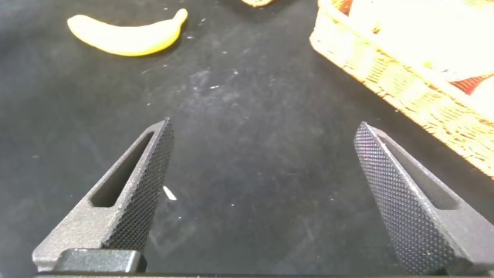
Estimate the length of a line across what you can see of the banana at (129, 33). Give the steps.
Real span ≈ 16.1 cm
Edge pixels: (76, 37), (180, 31)
Apparent span = sqrt((180 - 76)^2 + (37 - 31)^2) = 104 px
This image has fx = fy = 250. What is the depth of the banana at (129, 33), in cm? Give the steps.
Distance = focal length * real span / apparent span = 250 * 16.1 / 104 = 38.7 cm
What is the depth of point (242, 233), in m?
0.264
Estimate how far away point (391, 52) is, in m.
0.256
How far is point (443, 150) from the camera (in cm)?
27.8
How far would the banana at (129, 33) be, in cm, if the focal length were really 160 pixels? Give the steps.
Distance = focal length * real span / apparent span = 160 * 16.1 / 104 = 24.8 cm
